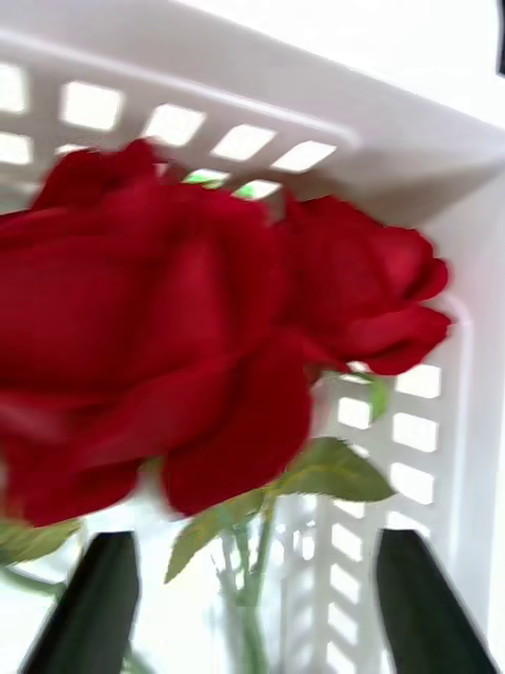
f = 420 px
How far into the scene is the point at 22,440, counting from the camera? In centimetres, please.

10.8 cm from the camera.

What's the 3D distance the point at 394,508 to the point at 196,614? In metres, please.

roughly 0.120 m

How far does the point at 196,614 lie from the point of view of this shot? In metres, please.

Its depth is about 0.220 m.

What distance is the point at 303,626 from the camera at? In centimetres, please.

25.4 cm or so.

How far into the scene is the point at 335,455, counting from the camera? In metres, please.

The depth is 0.177 m.

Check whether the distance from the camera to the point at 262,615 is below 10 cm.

No

